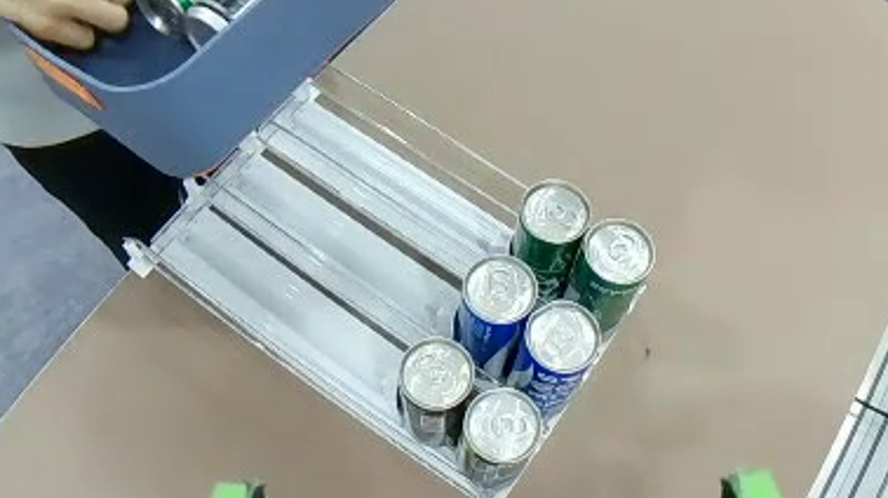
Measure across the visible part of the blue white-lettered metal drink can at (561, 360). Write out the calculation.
True size ≈ 5.0 cm
Endpoints: (521, 335), (585, 375)
Size in the image = √((585 − 521)² + (375 − 335)²) = 75 px
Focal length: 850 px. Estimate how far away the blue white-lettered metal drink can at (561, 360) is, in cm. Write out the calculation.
Depth = focal length × true size / size in the image = 850 × 5.0 / 75 = 56.7 cm
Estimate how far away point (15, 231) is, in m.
1.650
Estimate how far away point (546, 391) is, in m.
0.592
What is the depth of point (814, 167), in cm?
82.3
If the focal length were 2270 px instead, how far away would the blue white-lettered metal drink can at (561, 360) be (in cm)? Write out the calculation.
Depth = focal length × true size / size in the image = 2270 × 5.0 / 75 = 151.3 cm
